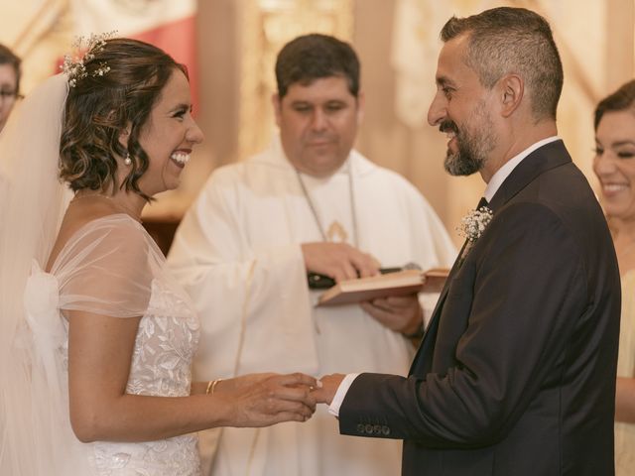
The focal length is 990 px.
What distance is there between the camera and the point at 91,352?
2771mm

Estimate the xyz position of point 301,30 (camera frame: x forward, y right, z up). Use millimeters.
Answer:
(7164, -118, 1498)

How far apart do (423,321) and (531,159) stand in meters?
1.86

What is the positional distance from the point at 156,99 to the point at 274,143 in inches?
70.6

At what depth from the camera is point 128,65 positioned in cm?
307

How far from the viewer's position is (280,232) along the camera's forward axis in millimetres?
4648

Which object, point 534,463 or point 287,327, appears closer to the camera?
point 534,463

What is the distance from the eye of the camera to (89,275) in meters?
2.83

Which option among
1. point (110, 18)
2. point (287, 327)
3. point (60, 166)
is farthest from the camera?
point (110, 18)

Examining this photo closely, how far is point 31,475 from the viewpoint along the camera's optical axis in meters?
2.97

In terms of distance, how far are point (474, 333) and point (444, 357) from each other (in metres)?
0.22

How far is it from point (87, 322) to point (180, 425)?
431 millimetres

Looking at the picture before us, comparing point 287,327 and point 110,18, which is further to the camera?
point 110,18

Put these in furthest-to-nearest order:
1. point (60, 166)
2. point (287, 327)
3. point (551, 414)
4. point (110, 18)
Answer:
point (110, 18), point (287, 327), point (60, 166), point (551, 414)

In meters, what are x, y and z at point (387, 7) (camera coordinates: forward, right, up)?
(7.36, 0.52, 1.71)

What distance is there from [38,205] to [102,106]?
1.30ft

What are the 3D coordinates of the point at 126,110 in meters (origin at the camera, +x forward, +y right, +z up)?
(3.05, -0.59, 0.39)

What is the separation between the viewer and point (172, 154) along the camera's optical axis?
10.4ft

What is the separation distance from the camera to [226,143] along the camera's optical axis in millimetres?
7219

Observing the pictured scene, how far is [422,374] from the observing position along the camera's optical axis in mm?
2936

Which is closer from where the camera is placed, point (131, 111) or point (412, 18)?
point (131, 111)

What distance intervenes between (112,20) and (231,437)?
3.67m

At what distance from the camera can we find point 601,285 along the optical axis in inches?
103
